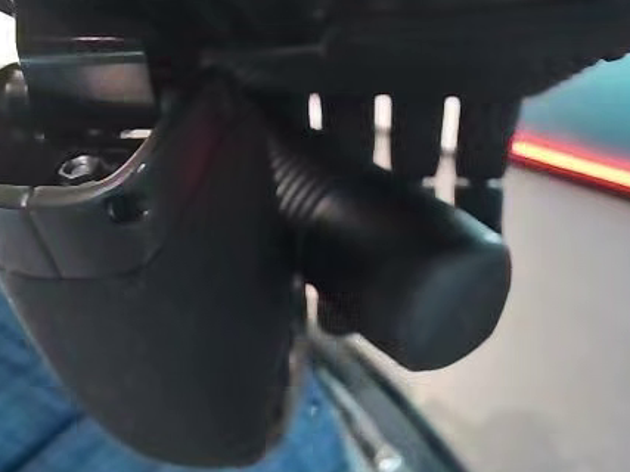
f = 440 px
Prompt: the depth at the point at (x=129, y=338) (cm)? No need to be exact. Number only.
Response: 7

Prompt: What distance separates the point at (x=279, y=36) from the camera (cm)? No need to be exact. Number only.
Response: 6

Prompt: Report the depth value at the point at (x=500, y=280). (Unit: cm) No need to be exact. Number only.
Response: 8

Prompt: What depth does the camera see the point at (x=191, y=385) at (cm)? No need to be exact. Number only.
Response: 8

